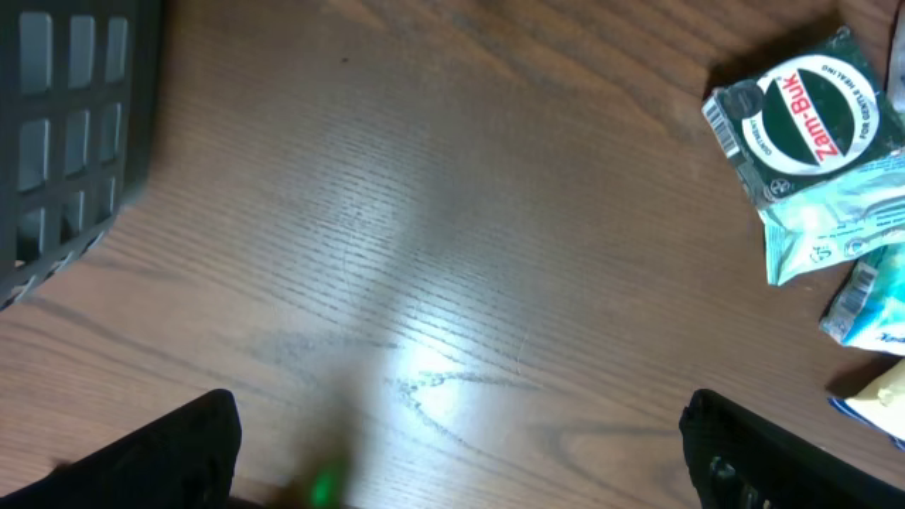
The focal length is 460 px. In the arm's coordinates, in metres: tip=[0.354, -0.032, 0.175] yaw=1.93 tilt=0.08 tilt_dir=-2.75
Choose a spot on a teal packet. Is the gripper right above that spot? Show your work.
Teal packet: at (863, 323)
Where the gripper would land: (455, 198)
Offset right in the picture ≈ 0.238 m
Offset up in the picture ≈ -0.064 m
Picture right, in the arm's axes = (cos(yaw), sin(yaw)) = (cos(1.93), sin(1.93)) = (-0.352, 0.936)
Picture up, in the arm's axes = (-sin(yaw), cos(yaw)) = (-0.936, -0.352)
Move = offset right × picture right + offset up × picture up = 0.238 × (-0.352, 0.936) + (-0.064) × (-0.936, -0.352) = (-0.024, 0.245) m
Goal = tip + move = (0.354, -0.032) + (-0.024, 0.245) = (0.330, 0.213) m
Length of the move = √((-0.024)² + 0.245²) = 0.246 m
Lined up (within 0.02 m)? 0.246 ≥ 0.02, so no
